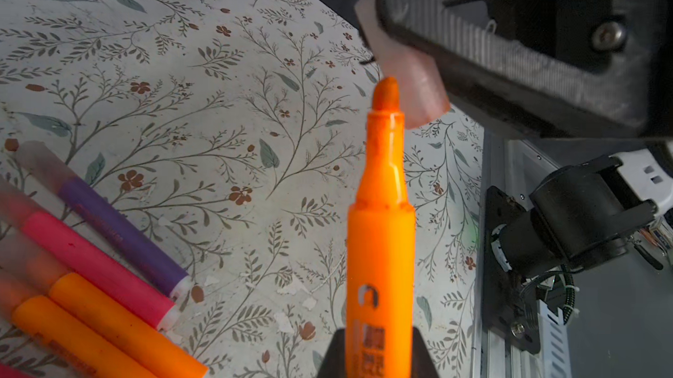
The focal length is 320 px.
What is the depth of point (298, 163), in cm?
31.7
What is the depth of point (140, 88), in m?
0.276
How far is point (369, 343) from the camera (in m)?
0.066
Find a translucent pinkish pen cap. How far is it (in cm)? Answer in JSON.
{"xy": [35, 157], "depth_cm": 20.3}
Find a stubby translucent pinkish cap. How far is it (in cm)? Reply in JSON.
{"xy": [16, 255], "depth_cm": 17.5}
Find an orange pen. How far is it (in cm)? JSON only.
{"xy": [381, 214], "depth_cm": 6.5}
